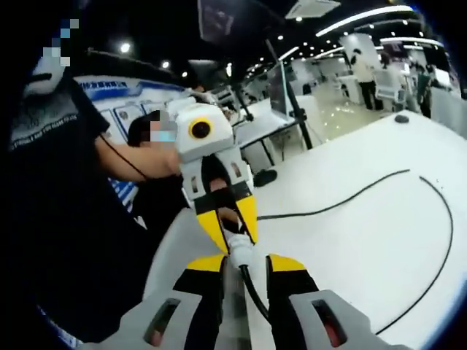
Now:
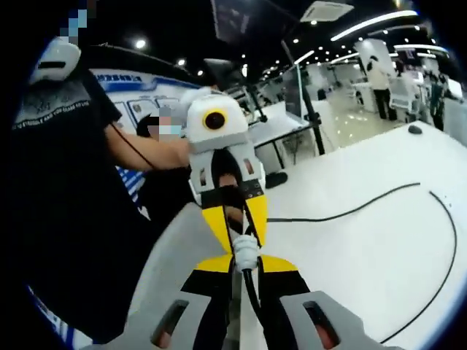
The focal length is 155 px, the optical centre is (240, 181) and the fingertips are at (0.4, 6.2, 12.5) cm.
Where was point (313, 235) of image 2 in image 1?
[306, 228]
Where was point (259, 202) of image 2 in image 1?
[248, 202]
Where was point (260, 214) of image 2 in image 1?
[250, 214]
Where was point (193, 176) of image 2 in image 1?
[185, 185]
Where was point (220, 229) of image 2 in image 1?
[215, 231]
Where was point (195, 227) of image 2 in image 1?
[192, 232]
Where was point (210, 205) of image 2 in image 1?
[203, 210]
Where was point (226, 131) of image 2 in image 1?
[212, 139]
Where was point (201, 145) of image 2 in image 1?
[189, 154]
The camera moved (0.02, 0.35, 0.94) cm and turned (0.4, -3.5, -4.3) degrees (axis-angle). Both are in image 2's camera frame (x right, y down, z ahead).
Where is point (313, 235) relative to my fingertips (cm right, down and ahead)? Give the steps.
Same point in image 1: (306, 228)
Lens distortion: too large to triangulate
Estimated depth: about 31.3 cm
Right of the camera: about 16.8 cm
Down from the camera: about 12.3 cm
Offset = (right, down, depth) - fingertips = (16.8, 12.3, 31.3) - (0.4, 6.2, 12.5) = (16.4, 6.1, 18.8) cm
Between the fingers? no
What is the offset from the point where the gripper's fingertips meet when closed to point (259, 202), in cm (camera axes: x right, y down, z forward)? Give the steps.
Same point in image 1: (248, 202)
Lens distortion: small
Without the rotation = (248, 202) rotated by (-0.4, 3.5, 4.3) degrees = (256, 204)
Parallax in x = 256 - 259 = -3 px, too small to triangulate
Estimated depth: about 16.4 cm
Right of the camera = (x - centre x) * depth / focal length = (259 - 240) * 16.4 / 155 = 2.0 cm
Down from the camera = (y - centre y) * depth / focal length = (202 - 181) * 16.4 / 155 = 2.2 cm
Offset = (right, down, depth) - fingertips = (2.0, 2.2, 16.4) - (0.4, 6.2, 12.5) = (1.6, -4.0, 3.9) cm
Between the fingers? no
